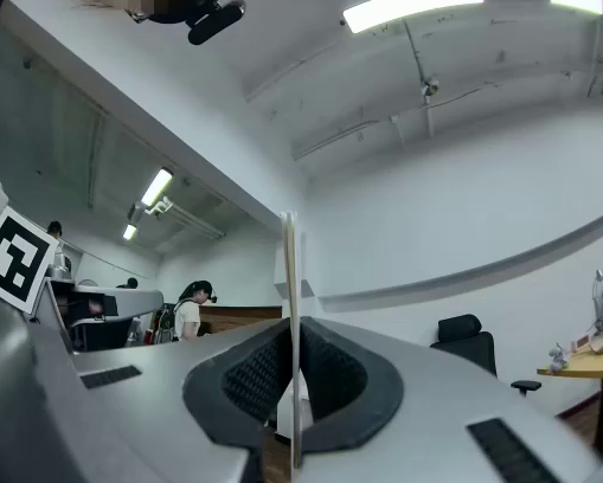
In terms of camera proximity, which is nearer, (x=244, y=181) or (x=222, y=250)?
(x=244, y=181)

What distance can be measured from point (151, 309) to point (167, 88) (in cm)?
154.4

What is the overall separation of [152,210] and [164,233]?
1830 mm

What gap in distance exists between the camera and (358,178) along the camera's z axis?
206.6cm

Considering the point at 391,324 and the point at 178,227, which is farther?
the point at 178,227

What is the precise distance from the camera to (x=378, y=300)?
61.18 inches

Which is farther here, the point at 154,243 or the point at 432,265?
the point at 154,243

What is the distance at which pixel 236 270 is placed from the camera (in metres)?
2.73

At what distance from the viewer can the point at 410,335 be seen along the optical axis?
1.27 metres

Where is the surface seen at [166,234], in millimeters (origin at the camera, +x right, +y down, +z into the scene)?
(-3745, -133, 4262)

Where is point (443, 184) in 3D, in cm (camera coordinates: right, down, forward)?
(139.2, -54.0, 142.6)

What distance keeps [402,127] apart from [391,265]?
5.115 feet

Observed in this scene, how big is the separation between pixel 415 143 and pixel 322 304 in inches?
85.02

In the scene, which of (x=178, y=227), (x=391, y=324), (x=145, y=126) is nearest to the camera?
(x=145, y=126)

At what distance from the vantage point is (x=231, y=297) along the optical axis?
253.6 centimetres

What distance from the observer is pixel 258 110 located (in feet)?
5.72

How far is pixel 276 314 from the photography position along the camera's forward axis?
2.15 meters

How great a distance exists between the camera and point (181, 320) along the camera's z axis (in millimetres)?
1350

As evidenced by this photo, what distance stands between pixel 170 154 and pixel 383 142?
2222 millimetres

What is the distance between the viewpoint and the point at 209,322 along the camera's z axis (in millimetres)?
2816

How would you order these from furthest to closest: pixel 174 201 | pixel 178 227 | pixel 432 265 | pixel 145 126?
pixel 178 227 → pixel 174 201 → pixel 432 265 → pixel 145 126

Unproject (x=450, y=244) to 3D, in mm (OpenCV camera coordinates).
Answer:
(1228, 42, 1231)

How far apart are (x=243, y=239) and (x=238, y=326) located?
138.4cm
